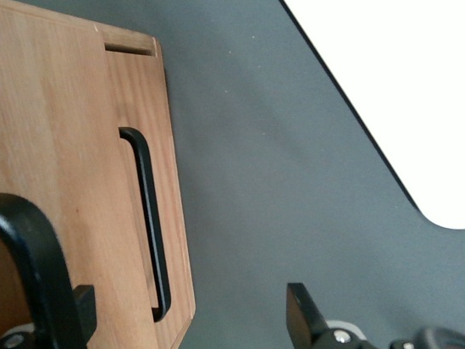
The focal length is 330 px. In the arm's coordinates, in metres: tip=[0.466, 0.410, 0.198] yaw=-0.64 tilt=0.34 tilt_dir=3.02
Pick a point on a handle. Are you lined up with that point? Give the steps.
Handle: pixel (132, 135)
Going straight down, the gripper lands at: (260, 169)
Error right in the image ≈ -0.076 m
Error up in the image ≈ 0.057 m
Image right, in the arm's axes = (cos(yaw), sin(yaw)) = (cos(-0.64), sin(-0.64)) = (0.802, -0.597)
Image up, in the arm's axes = (-sin(yaw), cos(yaw)) = (0.597, 0.802)
Move = error right × image right + error up × image up = -0.076 × (0.802, -0.597) + 0.057 × (0.597, 0.802) = (-0.027, 0.091) m
New position = tip + move = (0.466, 0.410) + (-0.027, 0.091) = (0.439, 0.501) m
Length of the move = √((-0.027)² + 0.091²) = 0.095 m
Lined up (within 0.02 m)? 0.095 ≥ 0.02, so no
